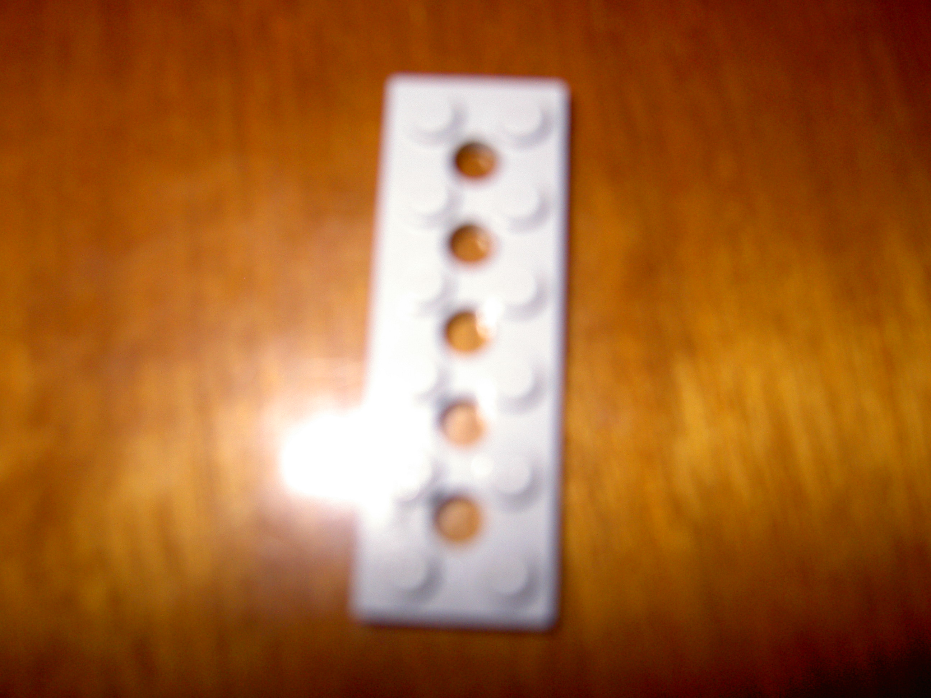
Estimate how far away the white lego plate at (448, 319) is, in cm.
7.9
